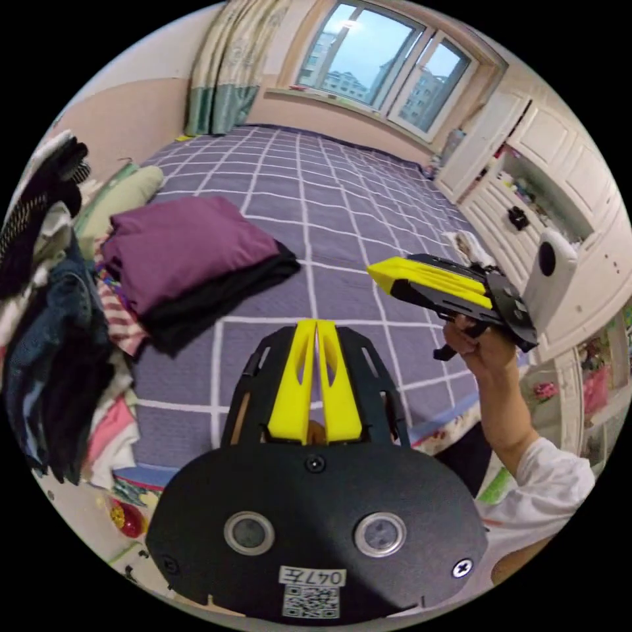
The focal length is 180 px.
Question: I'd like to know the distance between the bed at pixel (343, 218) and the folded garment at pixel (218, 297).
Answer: Approx. 517 mm.

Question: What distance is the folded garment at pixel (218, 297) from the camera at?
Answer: Approx. 329 mm.

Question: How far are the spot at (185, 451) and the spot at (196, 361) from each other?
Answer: Approx. 164 mm.

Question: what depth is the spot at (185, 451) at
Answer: Approx. 214 mm.

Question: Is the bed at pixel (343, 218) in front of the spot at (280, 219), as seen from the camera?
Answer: No.

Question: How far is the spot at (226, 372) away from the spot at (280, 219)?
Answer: Approx. 451 mm.

